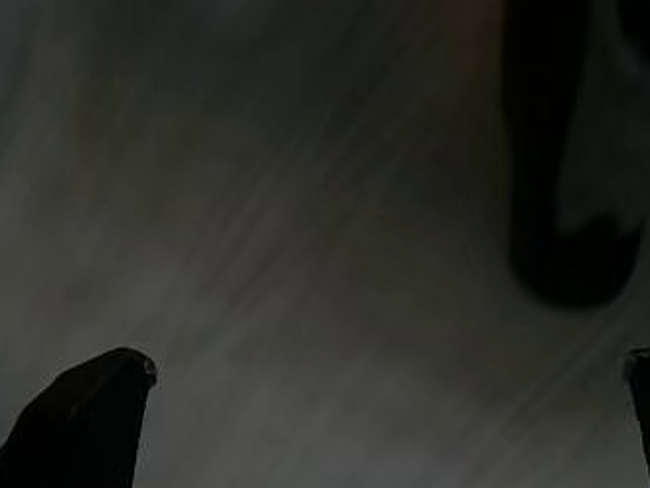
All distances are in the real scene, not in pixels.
From pixel (x=307, y=309) to pixel (x=435, y=384) it is 8 cm.
The z-distance from the camera to pixel (x=370, y=2) is 39 cm.
Measured from the camera, pixel (x=437, y=4) is 39 cm away.
Measured from the camera, pixel (x=307, y=309) is 44 cm away.
Measured point to point, pixel (x=309, y=87) and pixel (x=194, y=72) are 6 cm apart.
